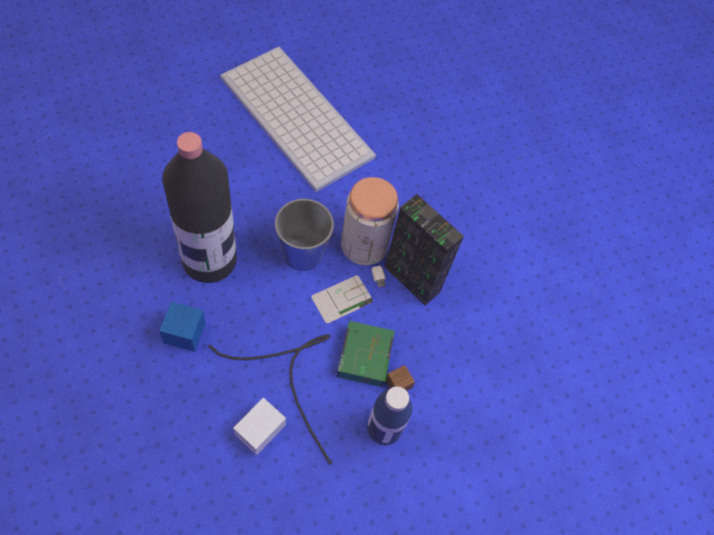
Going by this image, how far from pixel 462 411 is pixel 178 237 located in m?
0.495

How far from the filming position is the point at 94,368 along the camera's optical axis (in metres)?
1.133

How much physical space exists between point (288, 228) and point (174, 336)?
0.250 m

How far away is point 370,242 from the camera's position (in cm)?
118.3

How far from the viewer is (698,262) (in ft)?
4.315

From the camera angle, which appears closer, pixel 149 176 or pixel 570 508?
pixel 570 508

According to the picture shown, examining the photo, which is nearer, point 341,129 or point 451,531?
point 451,531

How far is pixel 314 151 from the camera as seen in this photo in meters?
1.336

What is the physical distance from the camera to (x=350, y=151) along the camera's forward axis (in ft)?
4.400

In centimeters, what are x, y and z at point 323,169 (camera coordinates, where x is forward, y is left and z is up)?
(131.5, 5.8, 16.9)

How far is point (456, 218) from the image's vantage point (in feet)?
4.308

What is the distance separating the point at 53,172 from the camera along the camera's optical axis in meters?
1.285

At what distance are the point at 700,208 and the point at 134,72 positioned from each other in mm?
1056

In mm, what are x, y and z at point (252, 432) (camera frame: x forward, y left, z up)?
(1074, 147, -233)

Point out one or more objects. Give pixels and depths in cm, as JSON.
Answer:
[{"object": "card", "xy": [342, 299], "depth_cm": 122.2}, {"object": "jar", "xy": [369, 221], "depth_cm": 113.3}]

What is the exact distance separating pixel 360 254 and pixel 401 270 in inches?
2.79

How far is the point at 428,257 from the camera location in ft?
3.672

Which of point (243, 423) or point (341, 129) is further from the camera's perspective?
point (341, 129)
